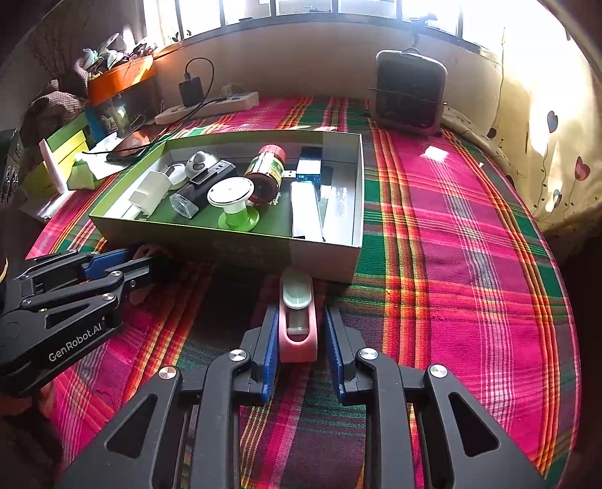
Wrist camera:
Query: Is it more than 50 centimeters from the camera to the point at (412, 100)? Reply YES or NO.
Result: NO
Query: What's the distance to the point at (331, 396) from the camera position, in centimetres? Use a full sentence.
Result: The point at (331, 396) appears at a camera distance of 10.1 centimeters.
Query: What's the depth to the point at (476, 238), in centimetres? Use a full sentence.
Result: Along the camera's viewing axis, the point at (476, 238) is 16.0 centimeters out.
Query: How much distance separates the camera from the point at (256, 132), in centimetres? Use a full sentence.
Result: The camera sees the point at (256, 132) at a depth of 22.1 centimeters.
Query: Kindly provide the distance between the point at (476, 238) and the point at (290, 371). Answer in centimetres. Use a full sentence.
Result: The vector from the point at (476, 238) to the point at (290, 371) has a length of 18.5 centimeters.
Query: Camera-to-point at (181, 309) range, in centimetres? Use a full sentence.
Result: Seen from the camera, the point at (181, 309) lies at a depth of 13.5 centimeters.
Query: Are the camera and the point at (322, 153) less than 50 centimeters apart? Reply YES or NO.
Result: YES
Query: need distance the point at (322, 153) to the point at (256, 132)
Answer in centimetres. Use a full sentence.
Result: The distance from the point at (322, 153) to the point at (256, 132) is 7.6 centimeters.
